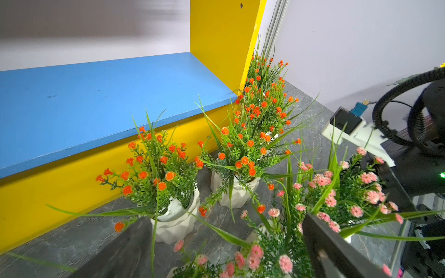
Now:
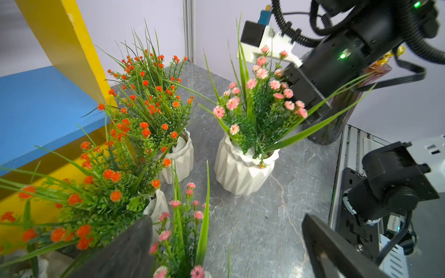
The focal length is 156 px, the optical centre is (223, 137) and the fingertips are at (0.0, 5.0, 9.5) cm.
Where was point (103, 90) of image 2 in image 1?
[242, 78]
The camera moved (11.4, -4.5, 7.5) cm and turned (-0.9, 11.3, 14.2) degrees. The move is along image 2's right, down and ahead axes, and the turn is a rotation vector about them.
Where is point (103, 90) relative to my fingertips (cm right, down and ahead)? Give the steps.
In image 1: (242, 78)
Lens distortion: small
Corrected for the turn = (242, 78) rotated by (0.9, -11.3, -14.2) degrees = (196, 76)
Disparity in x = 196 - 103 = 93 px
Pixels from centre = 196 - 223 = -27 px
Depth = (focal length × move right - pixels from centre × move ahead) / disparity = (156 × 11.4 - (-27) × 7.5) / 93 = (1778.4 - (-202.5)) / 93 = 1980.9 / 93 = 21.3 cm
Right of the camera ≈ -16.5 cm
Down from the camera ≈ -6.0 cm
Offset = (right, down, depth) - fingertips = (-16.5, -6.0, 21.3) - (0.0, 5.0, 9.5) = (-16.5, -11.0, 11.8) cm
Would the fingertips close on that exact spot? no
